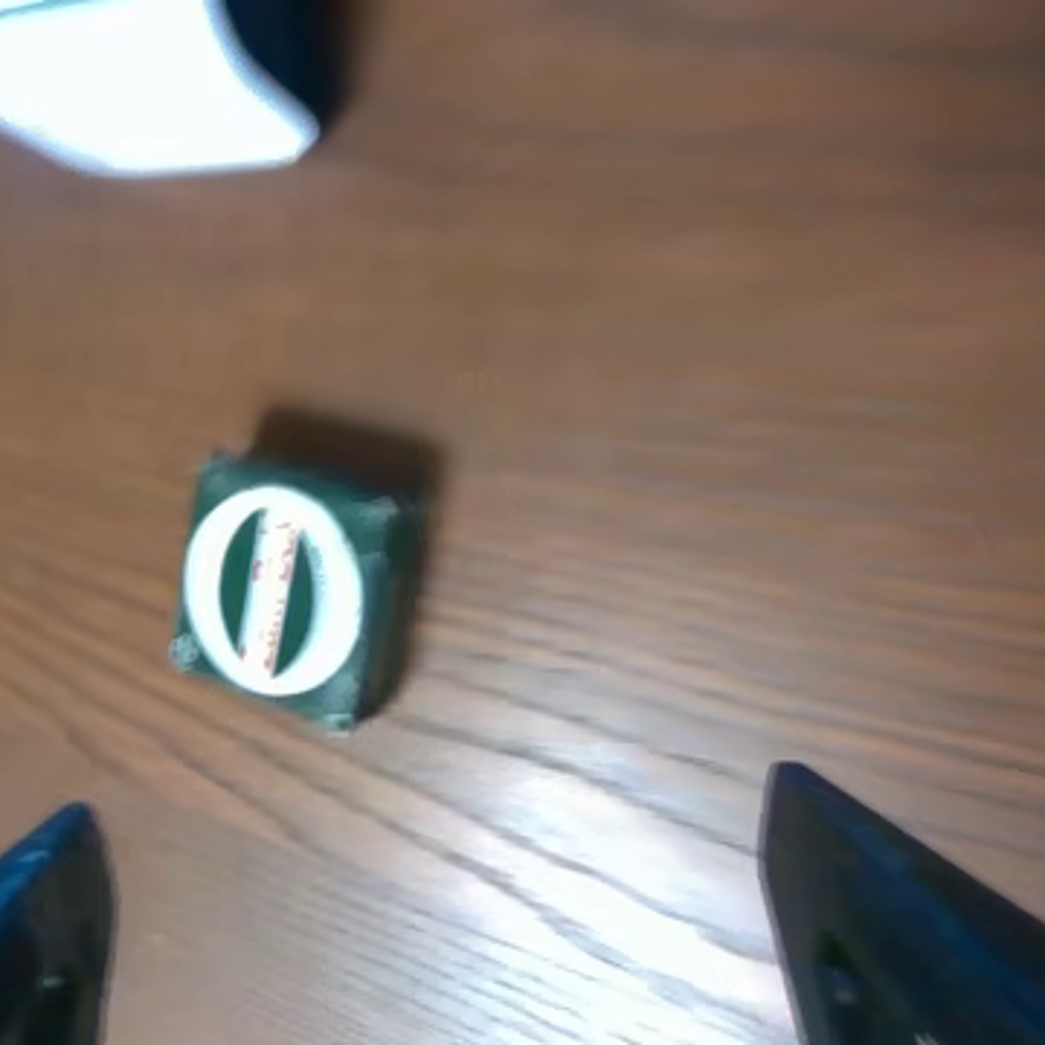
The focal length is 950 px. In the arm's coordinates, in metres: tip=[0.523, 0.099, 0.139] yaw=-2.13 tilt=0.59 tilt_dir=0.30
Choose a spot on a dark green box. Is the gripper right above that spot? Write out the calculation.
Dark green box: at (303, 538)
Going straight down, the gripper lands at: (688, 630)
Gap right in the picture ~ -0.096 m
Gap up in the picture ~ 0.020 m
Picture right, in the arm's axes = (cos(yaw), sin(yaw)) = (cos(-2.13), sin(-2.13)) = (-0.531, -0.848)
Picture up, in the arm's axes = (-sin(yaw), cos(yaw)) = (0.848, -0.531)
Move = gap right * picture right + gap up * picture up = -0.096 * (-0.531, -0.848) + 0.020 * (0.848, -0.531) = (0.068, 0.071) m
Goal = tip + move = (0.523, 0.099) + (0.068, 0.071) = (0.591, 0.170) m
Distance to move = sqrt(0.068**2 + 0.071**2) = 0.098 m
Lined up (within 0.02 m)? 0.098 >= 0.02, so no
